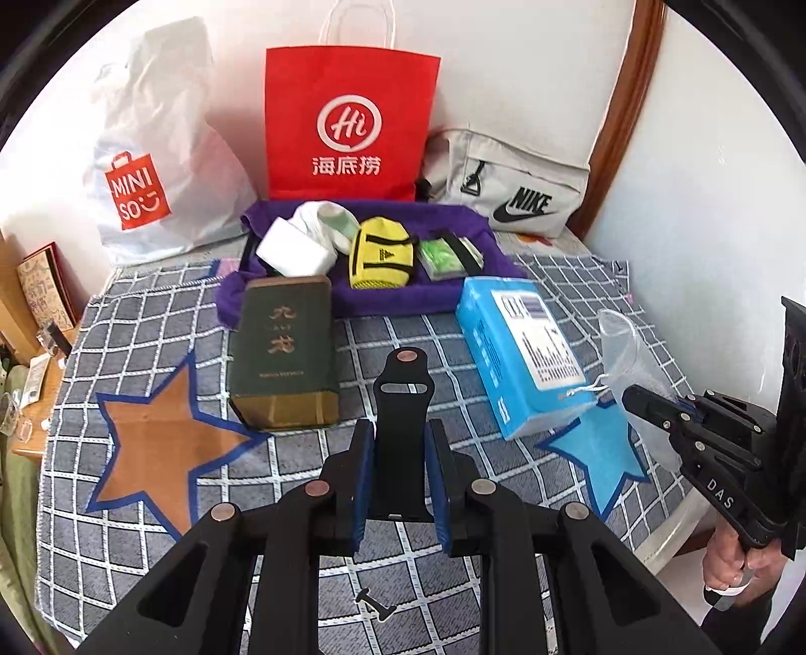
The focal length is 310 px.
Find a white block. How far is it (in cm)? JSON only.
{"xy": [295, 250], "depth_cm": 30.5}
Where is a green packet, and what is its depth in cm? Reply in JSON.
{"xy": [446, 257], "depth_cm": 37.2}
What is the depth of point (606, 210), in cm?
59.6
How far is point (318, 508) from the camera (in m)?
0.07
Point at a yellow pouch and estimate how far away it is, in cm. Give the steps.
Position in the image: (381, 257)
Edges: (349, 253), (417, 253)
Size in pixels = 417 - 349 = 68 px
Actual size ≈ 8.2 cm
Depth = focal length · actual size / size in pixels = 310 · 8.2 / 68 = 37.4 cm
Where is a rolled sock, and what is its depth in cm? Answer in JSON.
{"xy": [328, 216], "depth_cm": 34.2}
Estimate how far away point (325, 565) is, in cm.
17.6
